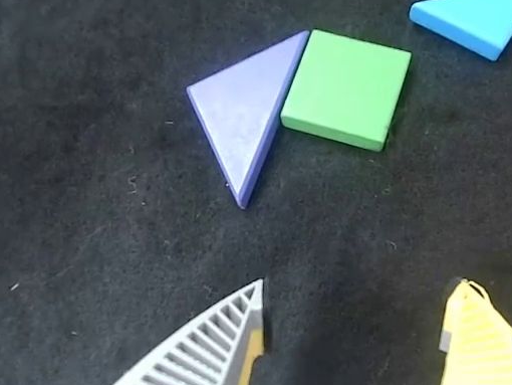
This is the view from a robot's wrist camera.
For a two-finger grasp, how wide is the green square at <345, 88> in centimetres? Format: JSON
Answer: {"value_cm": 3.7}
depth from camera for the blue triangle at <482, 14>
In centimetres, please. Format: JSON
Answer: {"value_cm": 16.1}
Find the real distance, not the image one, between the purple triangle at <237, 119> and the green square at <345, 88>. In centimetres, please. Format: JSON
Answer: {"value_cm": 3.9}
